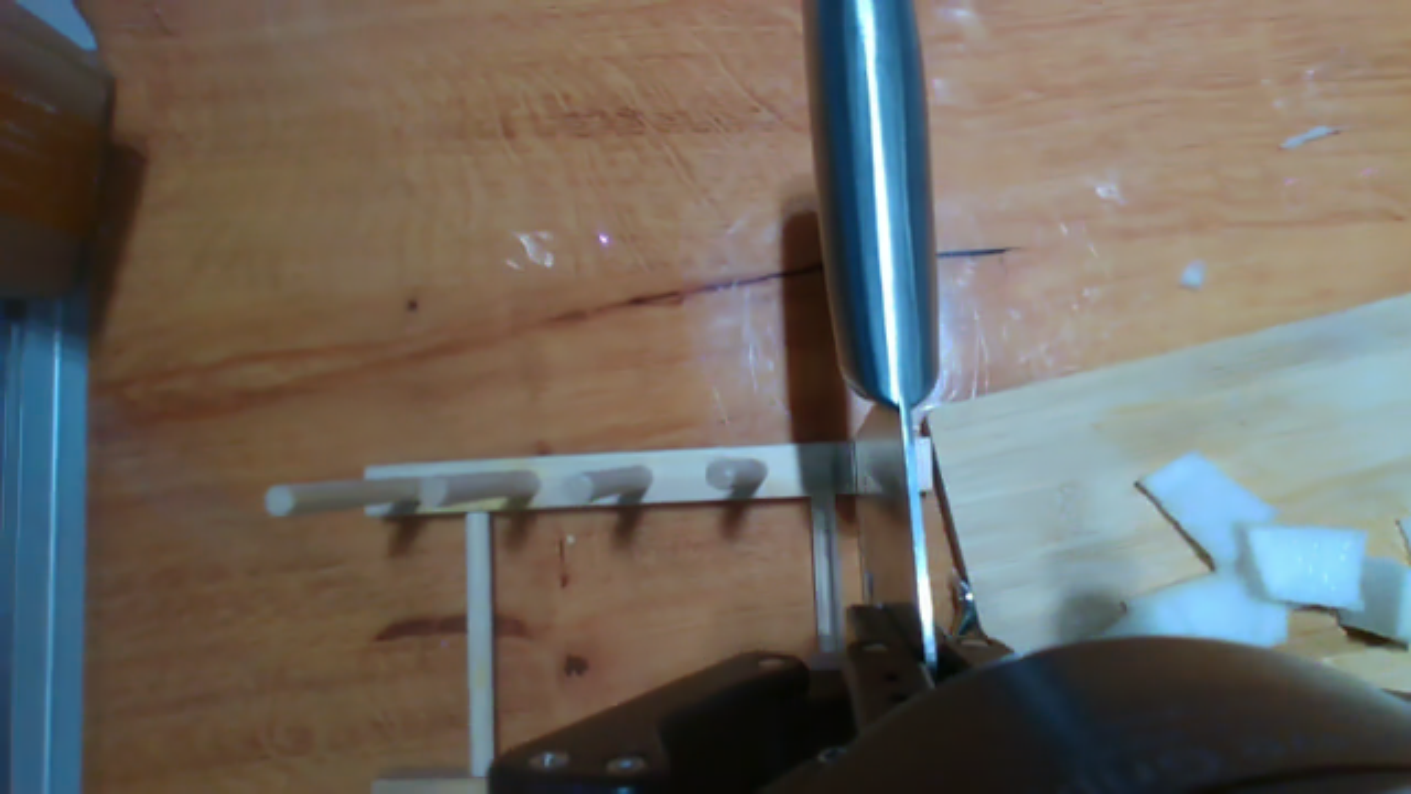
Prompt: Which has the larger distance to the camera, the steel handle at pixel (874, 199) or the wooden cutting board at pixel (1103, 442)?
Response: The wooden cutting board is further away.

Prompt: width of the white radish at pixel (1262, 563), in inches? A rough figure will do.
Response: About 1 inch.

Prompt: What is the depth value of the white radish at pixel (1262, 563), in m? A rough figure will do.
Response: I'd estimate 0.32 meters.

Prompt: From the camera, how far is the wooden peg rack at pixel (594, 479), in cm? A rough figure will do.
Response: The wooden peg rack at pixel (594, 479) sits about 37 centimeters away.

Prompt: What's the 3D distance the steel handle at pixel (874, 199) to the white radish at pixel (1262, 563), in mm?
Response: Straight line: 225 millimeters.

